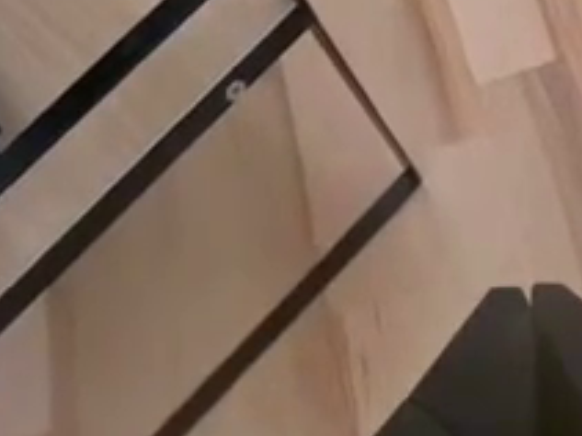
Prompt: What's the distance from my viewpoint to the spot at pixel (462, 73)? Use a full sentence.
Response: The z-distance from the camera to the spot at pixel (462, 73) is 431 mm.

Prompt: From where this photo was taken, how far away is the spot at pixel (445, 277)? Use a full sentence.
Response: Looking through the camera, the spot at pixel (445, 277) is about 393 mm away.

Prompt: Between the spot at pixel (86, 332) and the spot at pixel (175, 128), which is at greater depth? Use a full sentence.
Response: Of the pair the spot at pixel (86, 332) and the spot at pixel (175, 128), the one farther out is the spot at pixel (86, 332).

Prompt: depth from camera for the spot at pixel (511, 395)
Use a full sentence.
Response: From the viewpoint of this photo, the spot at pixel (511, 395) is 73 mm away.

